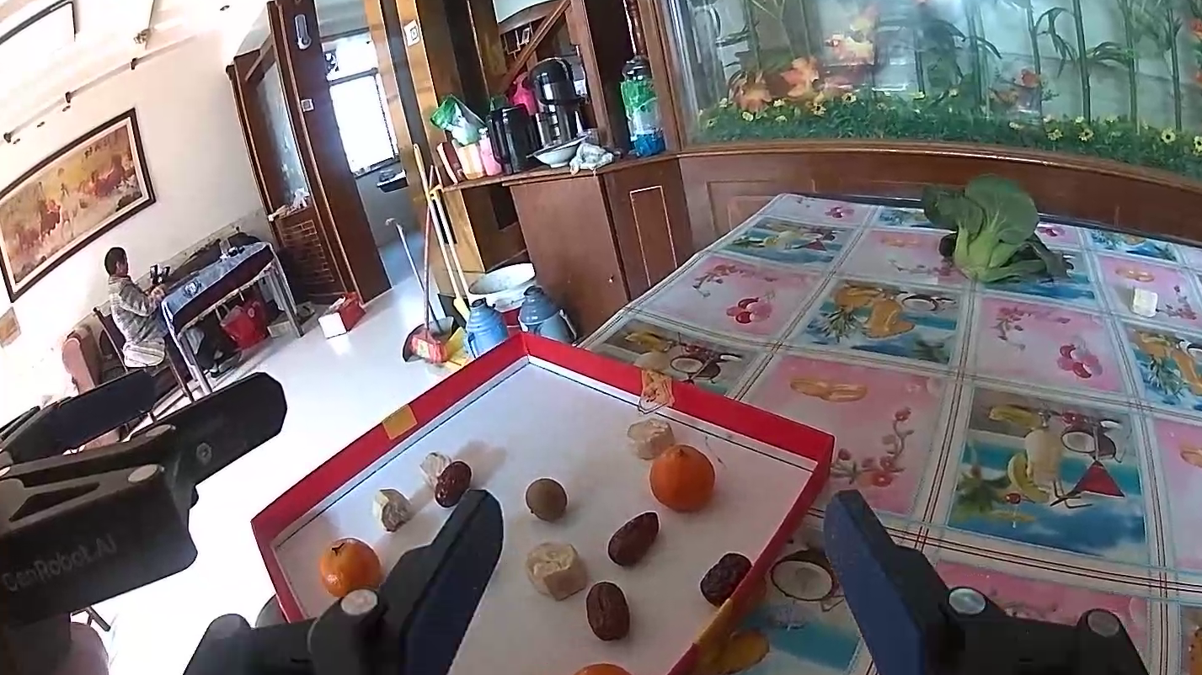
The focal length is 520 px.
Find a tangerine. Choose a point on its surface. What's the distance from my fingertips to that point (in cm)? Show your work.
Where the fingertips would meet: pixel (667, 500), depth ≈ 12.9 cm
Tangerine: pixel (680, 474), depth ≈ 25.3 cm
Ahead = object depth - fingertip depth = 25.3 - 12.9 = 12.4 cm
Right of the fingertips ≈ 0.7 cm
Down from the fingertips ≈ 2.1 cm
Distance = sqrt(ahead^2 + right^2 + down^2) = sqrt(12.4^2 + 0.7^2 + 2.1^2) = 12.6 cm
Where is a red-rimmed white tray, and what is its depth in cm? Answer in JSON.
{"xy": [535, 410], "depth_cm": 35.7}
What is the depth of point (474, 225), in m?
2.026
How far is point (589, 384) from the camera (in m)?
0.372
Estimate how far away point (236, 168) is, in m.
3.228
